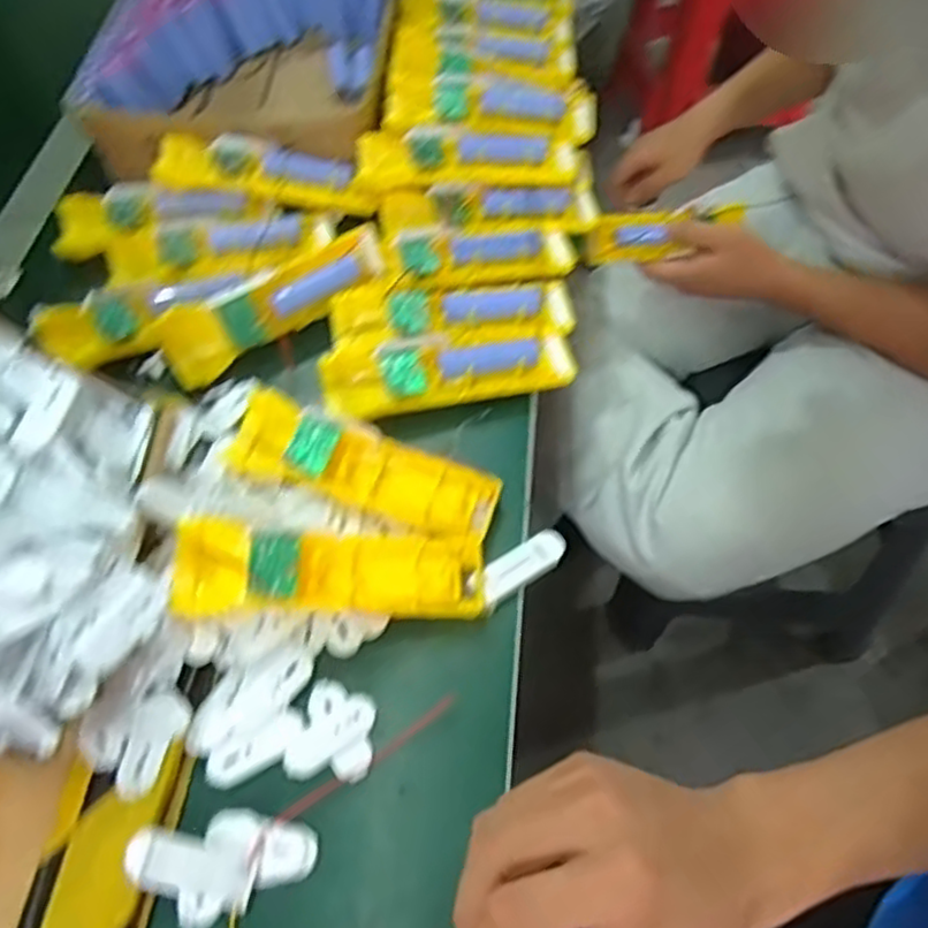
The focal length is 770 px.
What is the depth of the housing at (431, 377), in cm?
49.6
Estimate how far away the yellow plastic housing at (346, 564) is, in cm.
41.3
